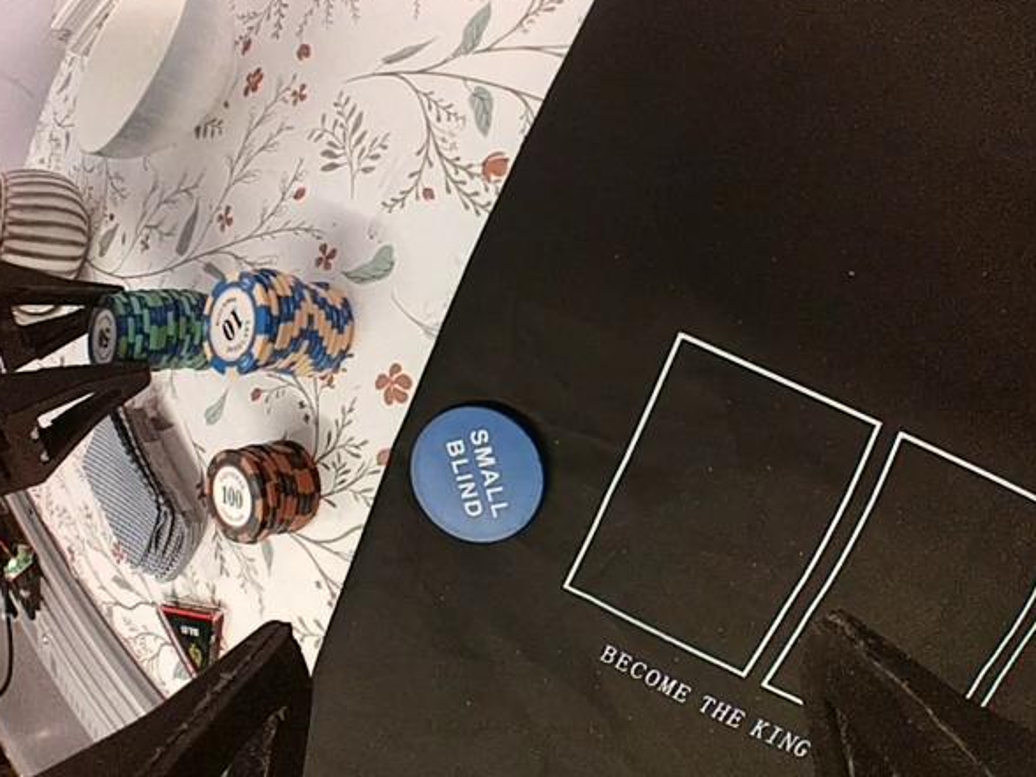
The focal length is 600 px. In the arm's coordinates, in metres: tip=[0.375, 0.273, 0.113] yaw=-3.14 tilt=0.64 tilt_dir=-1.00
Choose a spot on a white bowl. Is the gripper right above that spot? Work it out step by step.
White bowl: at (162, 55)
Spot straight below the gripper: (669, 534)
Gap right in the image ≈ -0.206 m
Gap up in the image ≈ 0.205 m
Image right, in the arm's axes = (cos(yaw), sin(yaw)) = (cos(-3.14), sin(-3.14)) = (-1.000, -0.002)
Image up, in the arm's axes = (-sin(yaw), cos(yaw)) = (0.002, -1.000)
Move = gap right × image right + gap up × image up = -0.206 × (-1.000, -0.002) + 0.205 × (0.002, -1.000) = (0.206, -0.205) m
Goal = tip + move = (0.375, 0.273) + (0.206, -0.205) = (0.581, 0.068) m
Distance to move = √(0.206² + (-0.205)²) = 0.291 m
Lined up (within 0.02 m)? 0.291 ≥ 0.02, so no
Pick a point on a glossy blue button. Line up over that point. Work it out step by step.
Glossy blue button: at (476, 460)
Spot straight below the gripper: (669, 534)
Gap right in the image ≈ -0.064 m
Gap up in the image ≈ 0.024 m
Image right, in the arm's axes = (cos(yaw), sin(yaw)) = (cos(-3.14), sin(-3.14)) = (-1.000, -0.002)
Image up, in the arm's axes = (-sin(yaw), cos(yaw)) = (0.002, -1.000)
Move = gap right × image right + gap up × image up = -0.064 × (-1.000, -0.002) + 0.024 × (0.002, -1.000) = (0.064, -0.024) m
Goal = tip + move = (0.375, 0.273) + (0.064, -0.024) = (0.439, 0.249) m
Distance to move = √(0.064² + (-0.024)²) = 0.068 m
Lined up before the move (within 0.02 m)? 0.068 ≥ 0.02, so no
